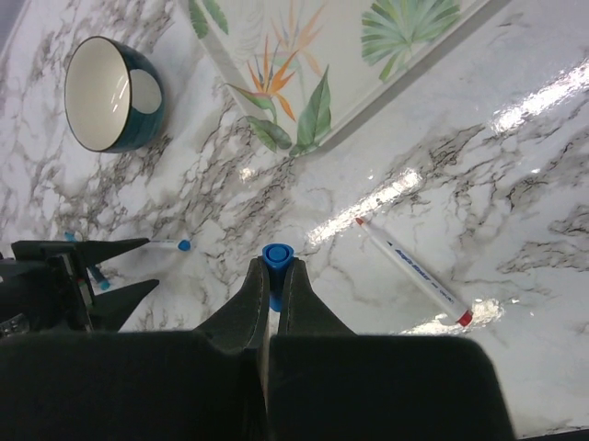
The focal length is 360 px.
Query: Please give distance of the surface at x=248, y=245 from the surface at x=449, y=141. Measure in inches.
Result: 8.1 inches or so.
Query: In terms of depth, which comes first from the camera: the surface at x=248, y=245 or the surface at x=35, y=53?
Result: the surface at x=248, y=245
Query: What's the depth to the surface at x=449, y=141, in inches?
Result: It's roughly 10.1 inches from the lens.
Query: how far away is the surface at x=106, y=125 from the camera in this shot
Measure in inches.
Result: It's about 15.7 inches away.
